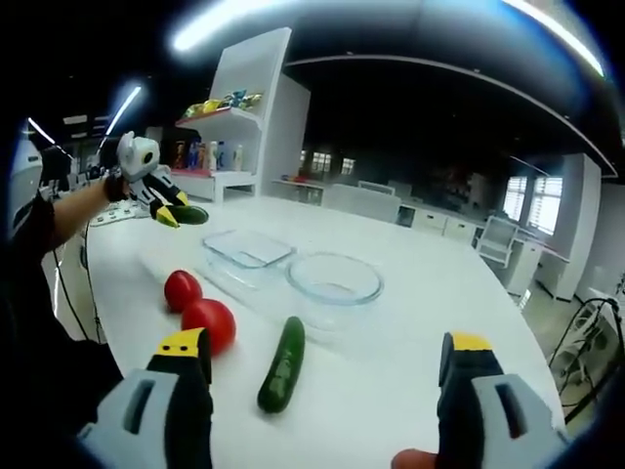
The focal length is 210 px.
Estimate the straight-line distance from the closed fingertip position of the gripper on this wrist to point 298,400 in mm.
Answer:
142

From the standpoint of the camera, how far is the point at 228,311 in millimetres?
229

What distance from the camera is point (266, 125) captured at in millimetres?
1192

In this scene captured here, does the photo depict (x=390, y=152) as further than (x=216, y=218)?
Yes

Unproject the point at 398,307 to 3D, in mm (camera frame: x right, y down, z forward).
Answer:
(152, 144, 377)

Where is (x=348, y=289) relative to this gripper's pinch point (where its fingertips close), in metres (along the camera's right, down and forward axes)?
(0.041, 0.057, 0.289)

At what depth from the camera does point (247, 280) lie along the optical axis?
0.388 m

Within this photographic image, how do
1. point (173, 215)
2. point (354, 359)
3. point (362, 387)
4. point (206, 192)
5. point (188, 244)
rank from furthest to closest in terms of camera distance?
point (206, 192)
point (188, 244)
point (173, 215)
point (354, 359)
point (362, 387)

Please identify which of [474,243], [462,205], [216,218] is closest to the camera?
[216,218]

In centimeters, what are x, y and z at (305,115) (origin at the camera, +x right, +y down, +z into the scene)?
(-35.3, -233.9, 352.9)

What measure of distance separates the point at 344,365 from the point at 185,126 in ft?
5.673

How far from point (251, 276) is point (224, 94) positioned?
158.0cm

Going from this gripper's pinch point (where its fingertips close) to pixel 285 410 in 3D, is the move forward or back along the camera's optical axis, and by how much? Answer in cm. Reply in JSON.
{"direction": "forward", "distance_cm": 3.0}

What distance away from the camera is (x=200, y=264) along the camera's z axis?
41.5 cm

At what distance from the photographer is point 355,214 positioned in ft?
4.107

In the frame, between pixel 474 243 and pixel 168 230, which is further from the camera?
pixel 474 243

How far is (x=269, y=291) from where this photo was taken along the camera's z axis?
37.3cm

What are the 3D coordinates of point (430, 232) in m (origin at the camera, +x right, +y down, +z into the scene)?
(1.263, -0.041, 2.205)

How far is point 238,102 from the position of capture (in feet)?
3.202

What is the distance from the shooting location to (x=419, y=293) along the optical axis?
0.435 meters

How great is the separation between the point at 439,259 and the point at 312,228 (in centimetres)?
51.0

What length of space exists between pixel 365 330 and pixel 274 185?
10.399ft

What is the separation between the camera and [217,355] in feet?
0.684

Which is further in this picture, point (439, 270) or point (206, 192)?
point (206, 192)

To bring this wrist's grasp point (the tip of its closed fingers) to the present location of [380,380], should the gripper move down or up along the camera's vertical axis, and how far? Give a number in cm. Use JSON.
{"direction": "down", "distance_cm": 13.2}

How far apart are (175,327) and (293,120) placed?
3734 millimetres

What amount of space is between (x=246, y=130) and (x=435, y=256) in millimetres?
1321
